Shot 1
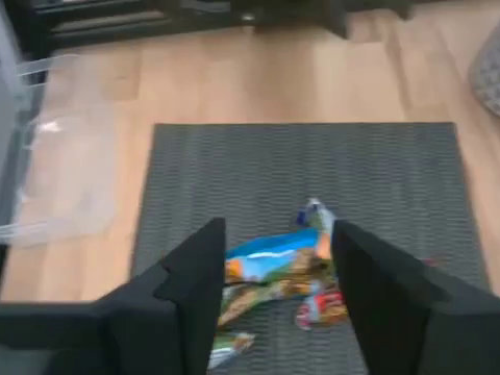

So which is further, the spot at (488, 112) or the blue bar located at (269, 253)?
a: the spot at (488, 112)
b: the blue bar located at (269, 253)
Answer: a
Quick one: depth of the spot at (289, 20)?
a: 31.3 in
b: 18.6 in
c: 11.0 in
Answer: b
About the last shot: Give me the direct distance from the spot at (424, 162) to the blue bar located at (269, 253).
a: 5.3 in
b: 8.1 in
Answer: b
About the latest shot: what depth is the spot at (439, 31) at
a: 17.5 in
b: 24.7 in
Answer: a
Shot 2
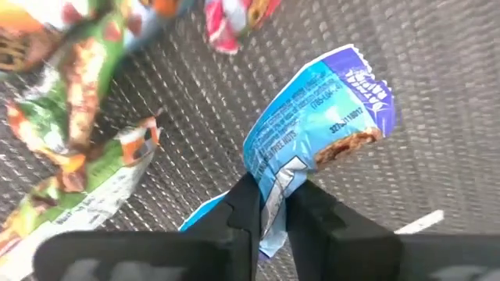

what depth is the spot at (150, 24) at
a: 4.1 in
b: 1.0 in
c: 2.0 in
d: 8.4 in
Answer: a
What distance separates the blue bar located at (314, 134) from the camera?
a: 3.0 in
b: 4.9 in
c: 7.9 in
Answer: a
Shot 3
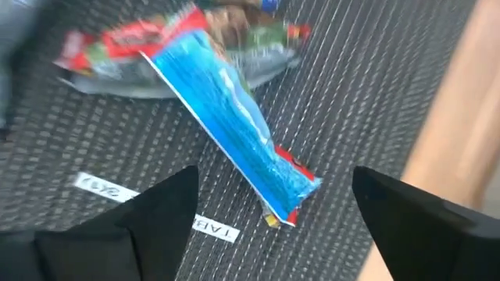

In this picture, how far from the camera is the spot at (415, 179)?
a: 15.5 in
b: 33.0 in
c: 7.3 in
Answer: c
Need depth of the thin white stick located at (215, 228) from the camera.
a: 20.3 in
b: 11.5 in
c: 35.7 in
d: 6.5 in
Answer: d
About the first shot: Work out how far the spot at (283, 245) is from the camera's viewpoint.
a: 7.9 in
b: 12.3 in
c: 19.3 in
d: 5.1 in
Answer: b
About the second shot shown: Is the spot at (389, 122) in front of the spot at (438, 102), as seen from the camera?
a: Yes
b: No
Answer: a
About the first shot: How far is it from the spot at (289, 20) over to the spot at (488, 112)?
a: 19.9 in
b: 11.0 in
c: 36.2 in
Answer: b
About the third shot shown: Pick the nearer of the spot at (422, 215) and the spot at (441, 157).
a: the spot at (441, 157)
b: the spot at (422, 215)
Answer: b
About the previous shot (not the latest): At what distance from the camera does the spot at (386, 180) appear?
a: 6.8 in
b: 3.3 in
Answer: a
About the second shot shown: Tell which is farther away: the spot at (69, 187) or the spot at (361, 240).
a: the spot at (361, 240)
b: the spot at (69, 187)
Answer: b
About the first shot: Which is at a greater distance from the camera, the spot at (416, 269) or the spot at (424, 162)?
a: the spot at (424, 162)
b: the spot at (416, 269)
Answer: a
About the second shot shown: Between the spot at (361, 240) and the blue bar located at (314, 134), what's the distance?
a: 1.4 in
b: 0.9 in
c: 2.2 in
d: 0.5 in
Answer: a
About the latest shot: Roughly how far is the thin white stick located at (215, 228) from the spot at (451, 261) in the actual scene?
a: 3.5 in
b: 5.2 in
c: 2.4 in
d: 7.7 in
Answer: b
